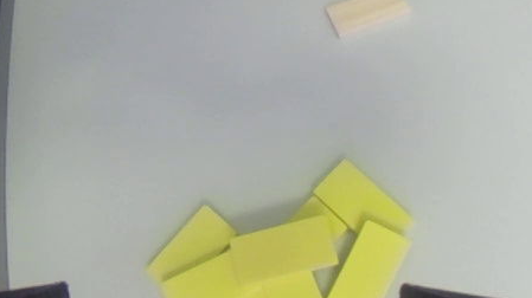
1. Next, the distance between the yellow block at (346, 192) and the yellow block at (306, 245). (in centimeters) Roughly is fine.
3 cm
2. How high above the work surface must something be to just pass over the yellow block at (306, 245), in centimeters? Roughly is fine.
2 cm
